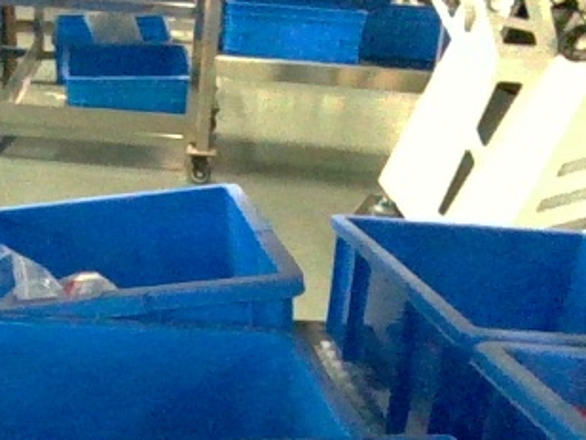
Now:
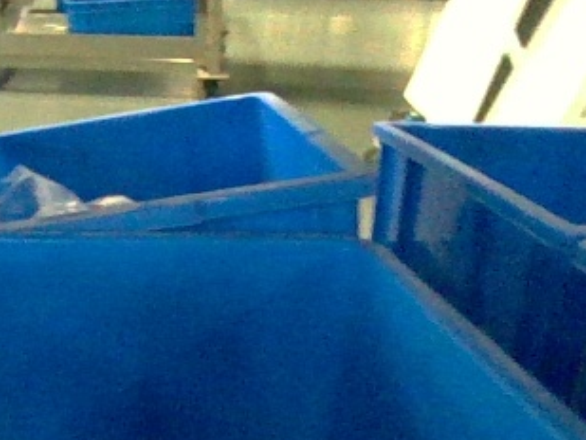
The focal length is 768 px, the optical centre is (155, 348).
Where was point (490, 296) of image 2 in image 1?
[415, 384]
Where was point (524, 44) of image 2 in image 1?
[484, 142]
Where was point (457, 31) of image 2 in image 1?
[426, 125]
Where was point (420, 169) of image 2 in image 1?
[366, 261]
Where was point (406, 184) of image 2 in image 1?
[356, 273]
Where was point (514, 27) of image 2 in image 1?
[476, 126]
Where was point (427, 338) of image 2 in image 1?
[324, 426]
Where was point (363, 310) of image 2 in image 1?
[284, 396]
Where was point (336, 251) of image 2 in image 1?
[263, 344]
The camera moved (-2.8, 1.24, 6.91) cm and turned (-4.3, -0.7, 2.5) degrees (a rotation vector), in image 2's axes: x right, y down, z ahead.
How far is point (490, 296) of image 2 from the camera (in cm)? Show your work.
Same point in image 1: (415, 384)
Lens distortion: small
Corrected for the turn = (415, 384) rotated by (4.3, 0.7, -2.5) degrees = (426, 315)
Shift in x = 426 − 490 = -64 px
Pixels from centre = 426 − 155 = 271 px
Depth = (focal length × move right − pixels from centre × move ahead) ÷ shift = (768 × (-2.8) − 271 × 6.91) ÷ (-64) = (-2150.4 − 1872.61) ÷ (-64) = -4023.01 ÷ (-64) = 62.9 cm
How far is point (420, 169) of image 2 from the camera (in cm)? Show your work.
Same point in image 1: (366, 261)
Lens distortion: small
Corrected for the turn = (366, 261) rotated by (4.3, 0.7, -2.5) degrees = (373, 192)
Shift in x = 373 − 420 = -47 px
Pixels from centre = 373 − 155 = 218 px
Depth = (focal length × move right − pixels from centre × move ahead) ÷ shift = (768 × (-2.8) − 218 × 6.91) ÷ (-47) = (-2150.4 − 1506.38) ÷ (-47) = -3656.78 ÷ (-47) = 77.8 cm
